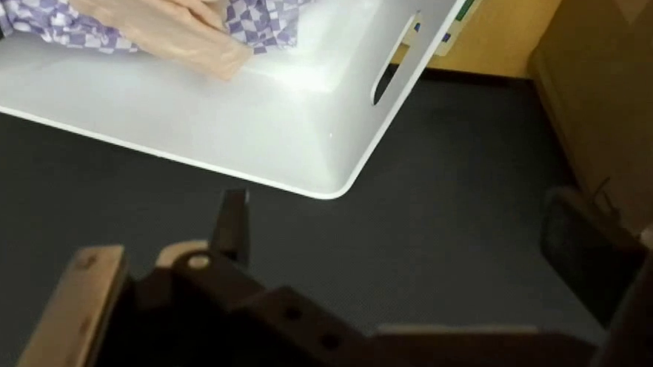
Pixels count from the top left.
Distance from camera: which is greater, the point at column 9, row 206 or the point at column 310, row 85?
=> The point at column 310, row 85.
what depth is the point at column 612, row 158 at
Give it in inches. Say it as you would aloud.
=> Seventeen inches.
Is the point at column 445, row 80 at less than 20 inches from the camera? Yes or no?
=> No.
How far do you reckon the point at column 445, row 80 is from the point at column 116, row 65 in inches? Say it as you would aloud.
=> Fourteen inches.
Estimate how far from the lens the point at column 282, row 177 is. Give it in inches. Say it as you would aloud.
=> Twenty inches.
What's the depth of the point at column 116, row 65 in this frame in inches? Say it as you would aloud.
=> Twenty-one inches.
